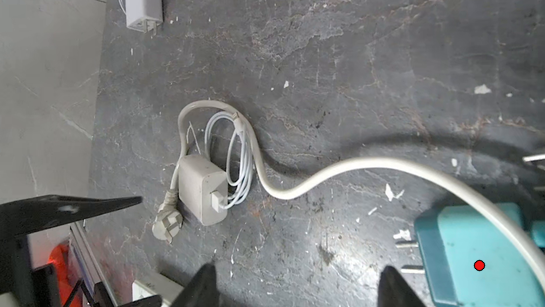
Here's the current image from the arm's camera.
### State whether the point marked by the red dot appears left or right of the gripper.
Right, as far as I can tell.

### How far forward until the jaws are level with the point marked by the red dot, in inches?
0.9 in forward.

